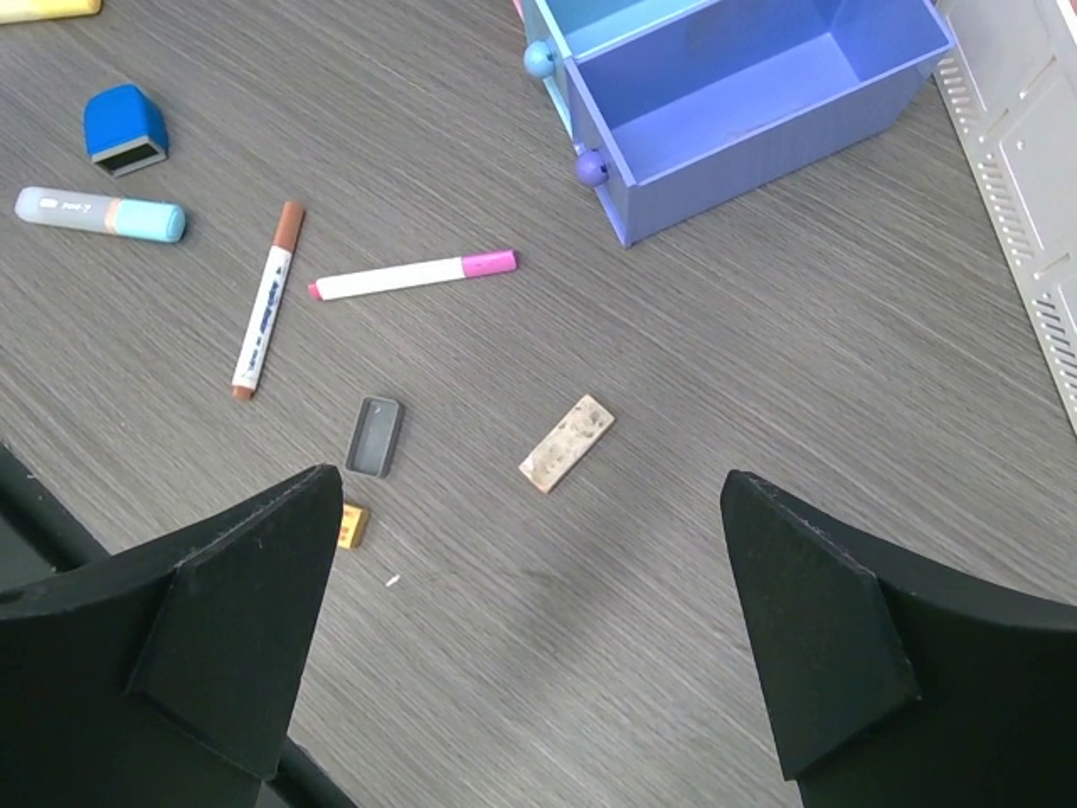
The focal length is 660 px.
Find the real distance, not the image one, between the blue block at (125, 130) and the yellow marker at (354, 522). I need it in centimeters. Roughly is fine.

29 centimetres

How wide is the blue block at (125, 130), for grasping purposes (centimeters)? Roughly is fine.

Around 5 centimetres across.

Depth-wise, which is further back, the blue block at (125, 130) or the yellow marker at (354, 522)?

The blue block is further.

